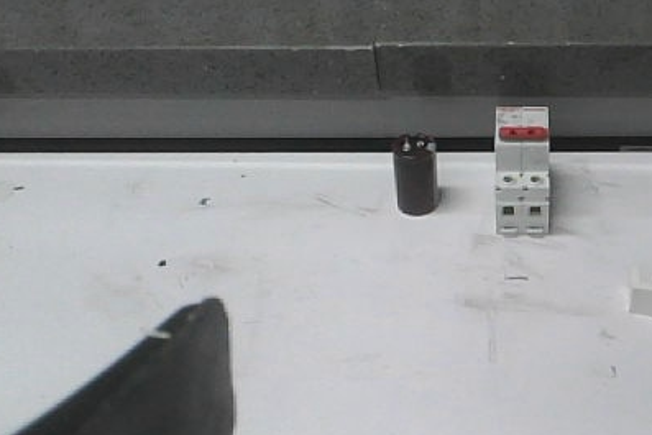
Please estimate the fingertips' distance from the breaker. approx. 40.4 centimetres
Please estimate the fingertips' distance from the dark cylinder. approx. 42.7 centimetres
